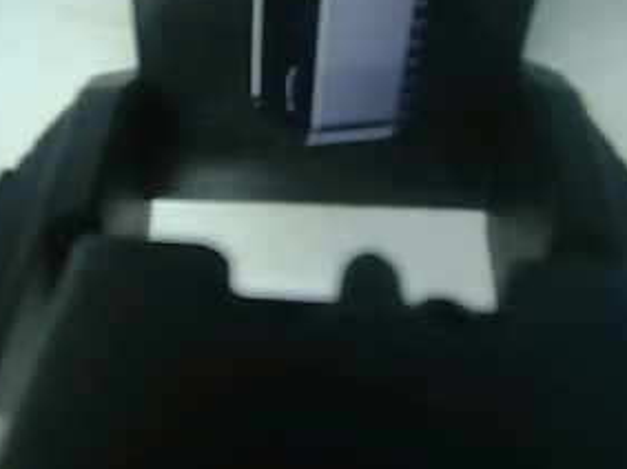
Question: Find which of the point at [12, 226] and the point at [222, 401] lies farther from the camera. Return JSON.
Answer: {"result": "point at [12, 226]"}

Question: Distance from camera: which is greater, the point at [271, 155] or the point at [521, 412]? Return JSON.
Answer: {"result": "point at [271, 155]"}

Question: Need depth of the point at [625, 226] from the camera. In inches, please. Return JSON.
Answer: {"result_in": 2.9}

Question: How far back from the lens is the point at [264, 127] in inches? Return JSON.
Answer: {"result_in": 3.8}

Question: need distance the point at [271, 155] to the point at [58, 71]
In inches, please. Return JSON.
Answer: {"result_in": 1.6}

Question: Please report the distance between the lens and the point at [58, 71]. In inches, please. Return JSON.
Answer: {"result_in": 4.3}

